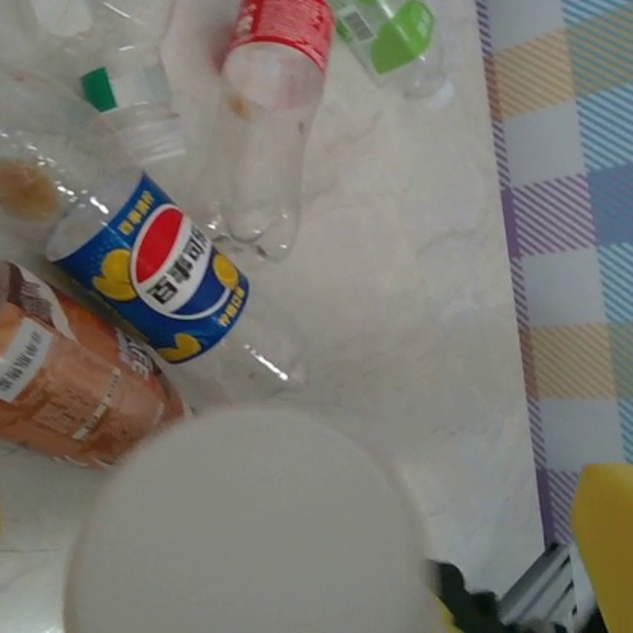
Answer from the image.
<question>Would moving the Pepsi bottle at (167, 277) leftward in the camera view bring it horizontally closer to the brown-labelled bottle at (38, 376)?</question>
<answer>Yes</answer>
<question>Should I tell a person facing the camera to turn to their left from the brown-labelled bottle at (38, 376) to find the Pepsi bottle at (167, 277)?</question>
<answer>Yes</answer>
